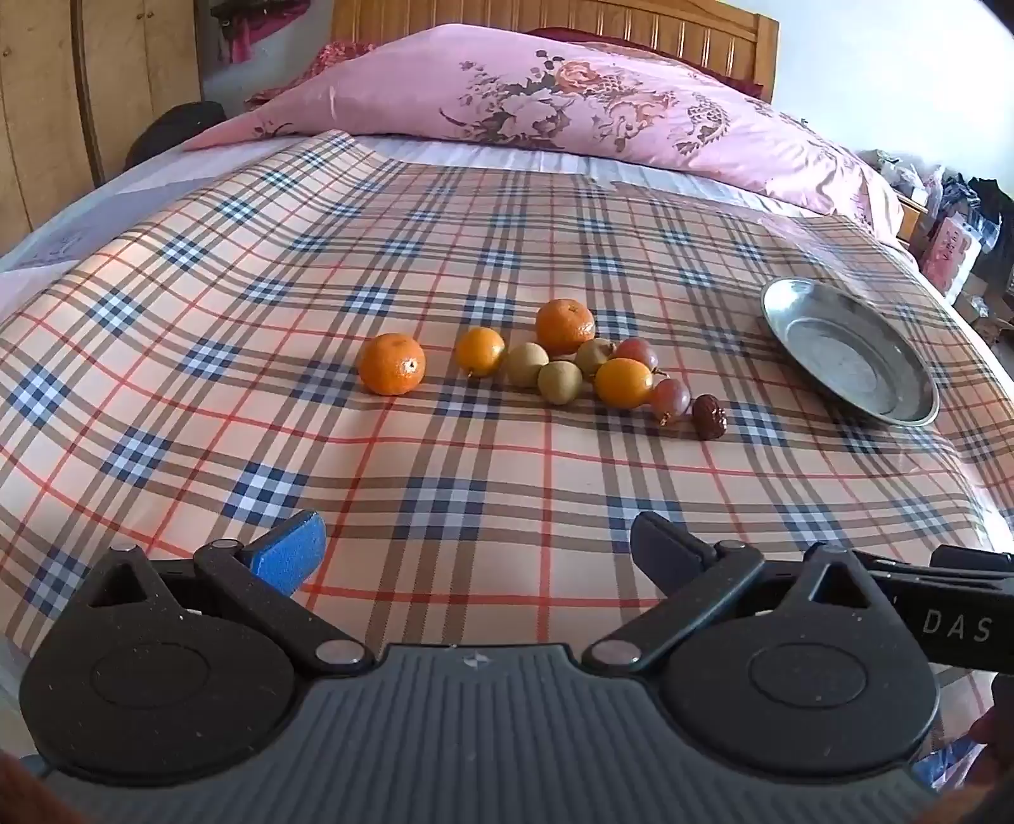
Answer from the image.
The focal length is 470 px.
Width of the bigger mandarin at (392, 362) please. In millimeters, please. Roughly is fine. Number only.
42

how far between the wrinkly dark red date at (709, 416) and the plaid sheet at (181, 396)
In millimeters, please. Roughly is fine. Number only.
347

